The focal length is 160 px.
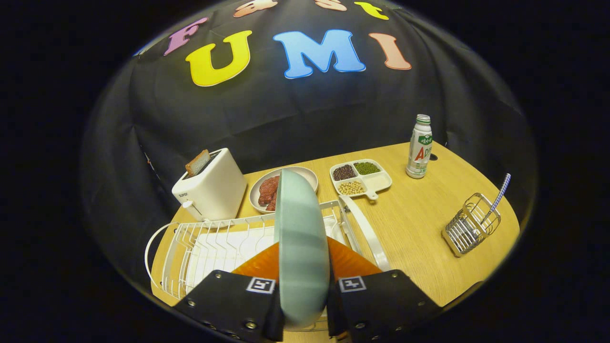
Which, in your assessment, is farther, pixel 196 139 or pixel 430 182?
pixel 196 139

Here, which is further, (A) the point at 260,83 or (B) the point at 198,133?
(B) the point at 198,133

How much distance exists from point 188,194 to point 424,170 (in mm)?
612

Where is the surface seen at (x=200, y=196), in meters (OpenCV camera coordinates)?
(-0.242, 0.050, 0.286)

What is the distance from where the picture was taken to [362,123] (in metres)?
0.628

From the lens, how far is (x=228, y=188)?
371 mm

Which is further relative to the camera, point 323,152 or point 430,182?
point 323,152

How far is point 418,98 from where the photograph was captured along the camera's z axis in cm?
56.3

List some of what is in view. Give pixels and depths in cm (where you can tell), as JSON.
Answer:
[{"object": "spoon", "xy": [501, 193]}, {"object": "white bottle", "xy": [419, 148], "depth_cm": 32.8}, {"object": "small wire basket", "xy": [472, 224]}, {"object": "pale green plate", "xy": [301, 238]}, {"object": "wooden table", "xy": [419, 224], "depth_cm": 26.2}, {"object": "white wire dish rack", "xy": [209, 243]}]

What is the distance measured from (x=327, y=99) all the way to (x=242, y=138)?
0.400 meters

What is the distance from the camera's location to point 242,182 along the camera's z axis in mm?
466

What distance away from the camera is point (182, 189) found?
10.47 inches

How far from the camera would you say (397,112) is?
0.608 m

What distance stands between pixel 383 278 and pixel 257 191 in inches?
16.68

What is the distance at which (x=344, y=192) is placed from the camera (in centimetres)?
38.3

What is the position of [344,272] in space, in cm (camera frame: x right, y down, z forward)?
(2.2, 6.9, 8.1)

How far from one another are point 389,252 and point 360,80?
2.319 ft

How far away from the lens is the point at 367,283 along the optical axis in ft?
0.199
